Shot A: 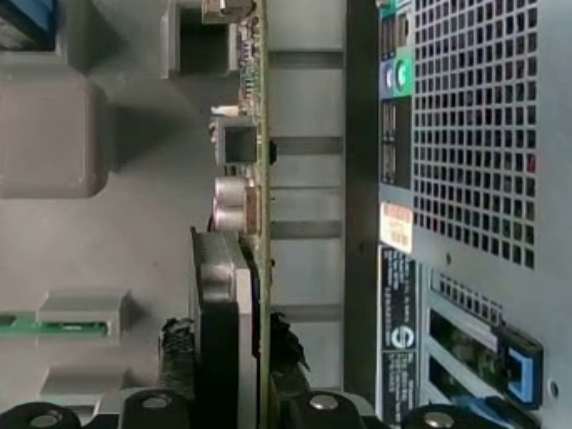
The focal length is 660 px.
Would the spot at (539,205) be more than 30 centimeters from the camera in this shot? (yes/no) No
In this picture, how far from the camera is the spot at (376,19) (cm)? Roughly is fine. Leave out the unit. 29
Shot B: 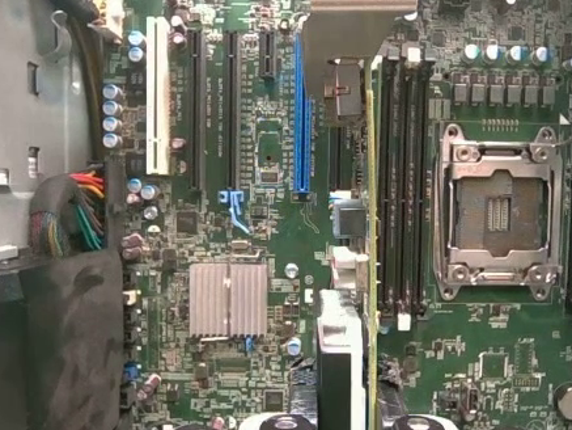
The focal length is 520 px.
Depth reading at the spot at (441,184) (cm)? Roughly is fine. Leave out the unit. 30
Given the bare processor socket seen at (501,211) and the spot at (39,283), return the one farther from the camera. bare processor socket seen at (501,211)
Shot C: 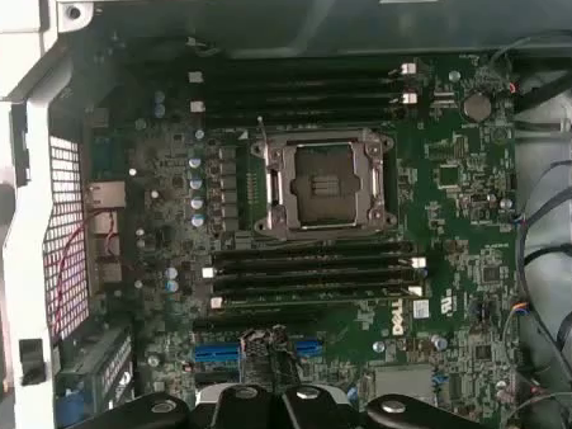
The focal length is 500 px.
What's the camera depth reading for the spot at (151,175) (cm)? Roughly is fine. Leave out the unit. 35
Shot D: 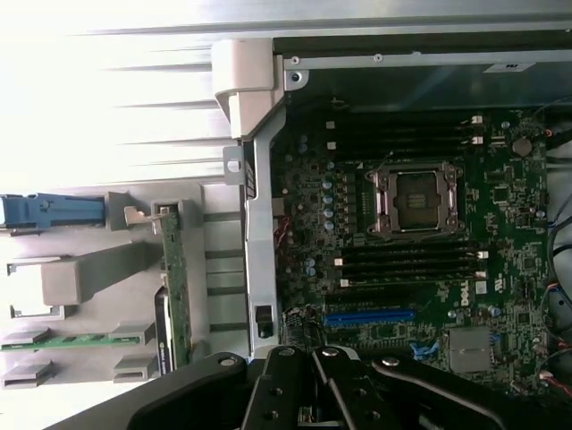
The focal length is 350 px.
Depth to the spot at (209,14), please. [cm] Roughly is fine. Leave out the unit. 37
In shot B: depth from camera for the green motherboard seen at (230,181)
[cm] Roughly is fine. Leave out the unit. 30
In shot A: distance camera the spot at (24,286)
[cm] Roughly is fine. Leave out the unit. 29
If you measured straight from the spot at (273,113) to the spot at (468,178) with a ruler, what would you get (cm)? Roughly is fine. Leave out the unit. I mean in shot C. 15
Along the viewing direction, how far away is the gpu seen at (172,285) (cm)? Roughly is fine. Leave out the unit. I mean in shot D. 30
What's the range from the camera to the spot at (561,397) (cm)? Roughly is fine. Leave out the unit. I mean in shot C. 38
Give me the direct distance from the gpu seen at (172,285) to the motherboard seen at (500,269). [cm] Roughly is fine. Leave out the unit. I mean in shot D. 33
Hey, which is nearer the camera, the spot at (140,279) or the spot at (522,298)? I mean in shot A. spot at (522,298)
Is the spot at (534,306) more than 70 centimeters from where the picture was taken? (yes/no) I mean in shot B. No
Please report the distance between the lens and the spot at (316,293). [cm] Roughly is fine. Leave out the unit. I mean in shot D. 36
